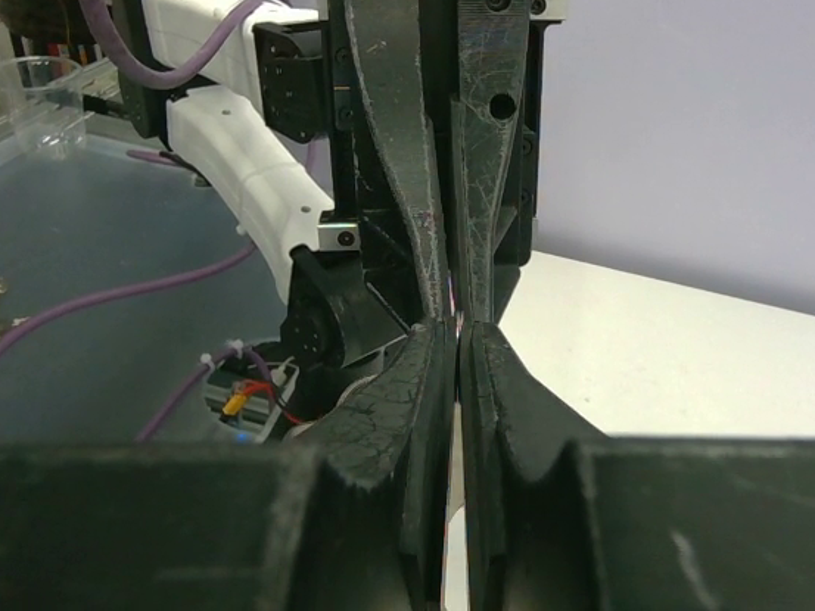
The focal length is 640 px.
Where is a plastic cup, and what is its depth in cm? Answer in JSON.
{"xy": [31, 80], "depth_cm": 70.6}
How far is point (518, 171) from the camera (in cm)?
19.4
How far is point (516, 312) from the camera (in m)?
0.62
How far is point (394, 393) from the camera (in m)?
0.10
